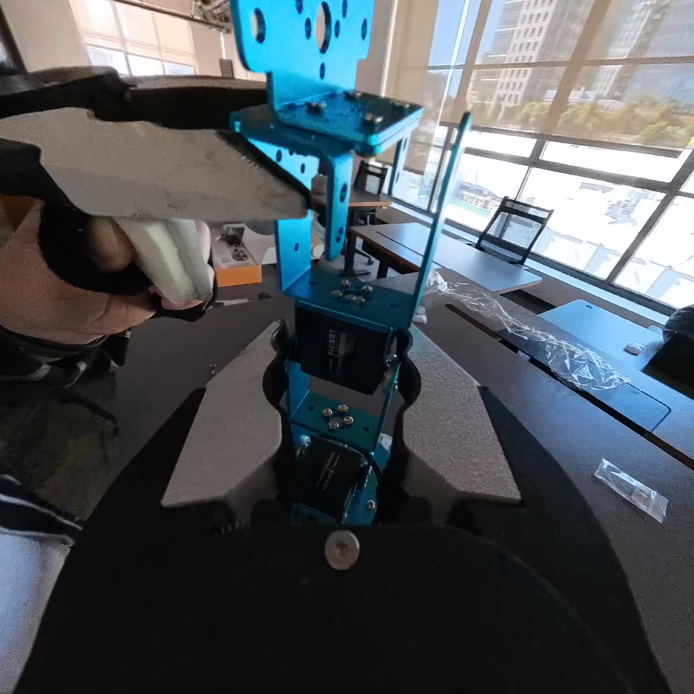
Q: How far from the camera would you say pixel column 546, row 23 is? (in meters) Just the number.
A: 2.70
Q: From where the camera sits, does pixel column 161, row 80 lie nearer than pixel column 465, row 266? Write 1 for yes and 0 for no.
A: 1
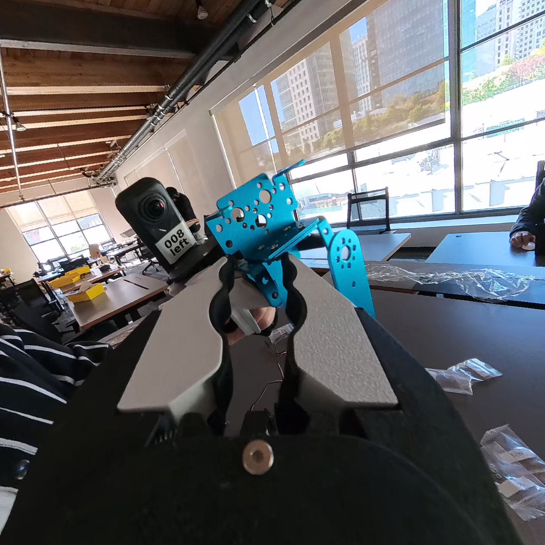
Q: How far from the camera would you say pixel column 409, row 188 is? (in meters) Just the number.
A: 3.44
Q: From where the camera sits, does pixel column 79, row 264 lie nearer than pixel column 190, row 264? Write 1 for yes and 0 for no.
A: 0
